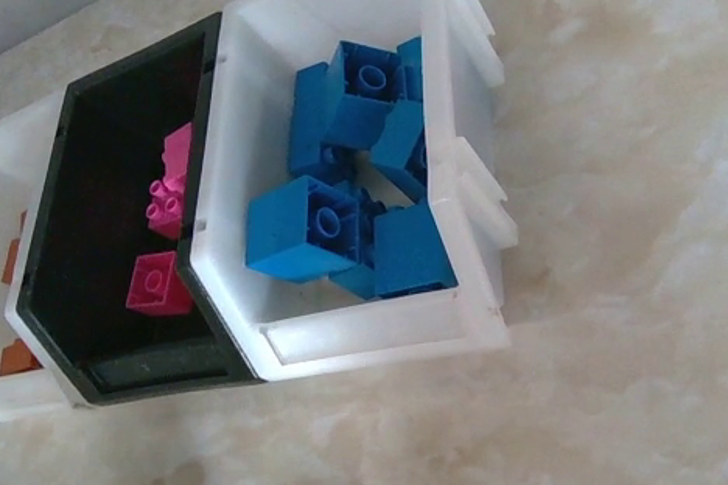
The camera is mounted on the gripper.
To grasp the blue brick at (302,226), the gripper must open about 4.9 centimetres.
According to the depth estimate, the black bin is 31.2 centimetres from the camera.
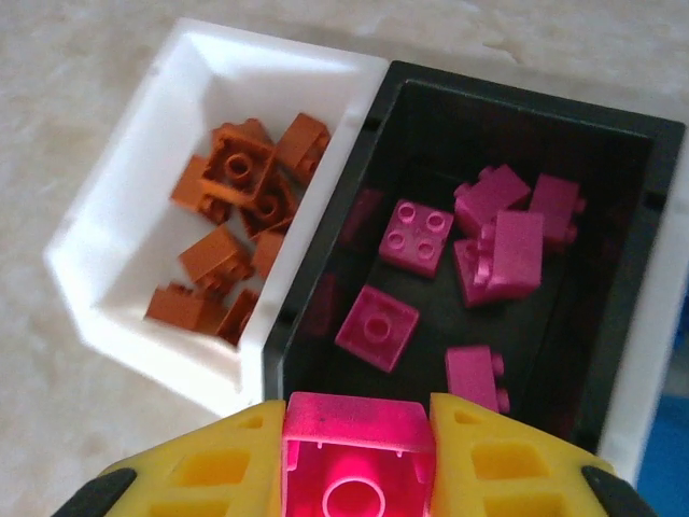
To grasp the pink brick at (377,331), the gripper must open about 3.3 centimetres.
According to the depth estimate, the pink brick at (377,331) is 21.3 centimetres from the camera.
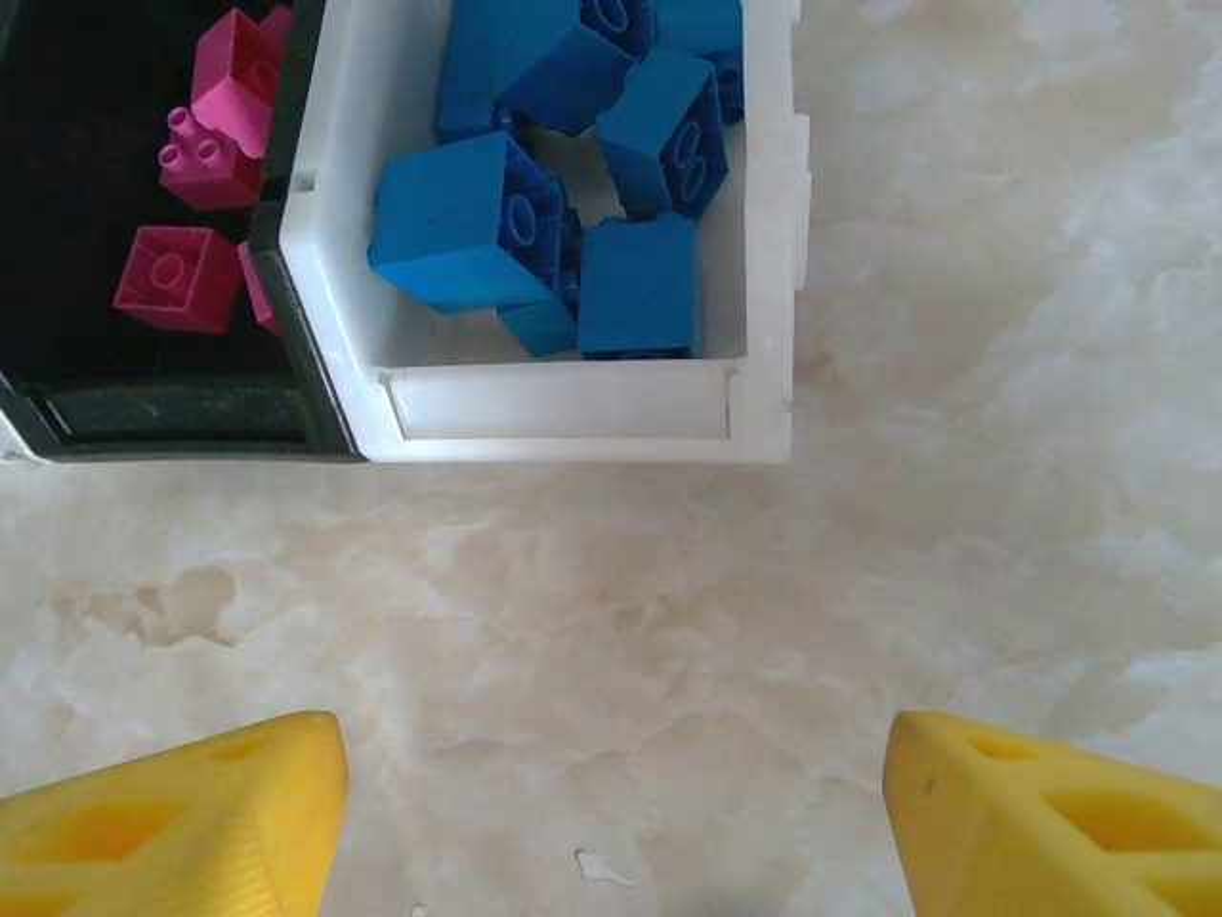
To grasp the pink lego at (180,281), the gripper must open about 3.8 centimetres.
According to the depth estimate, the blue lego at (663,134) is 19.8 centimetres from the camera.
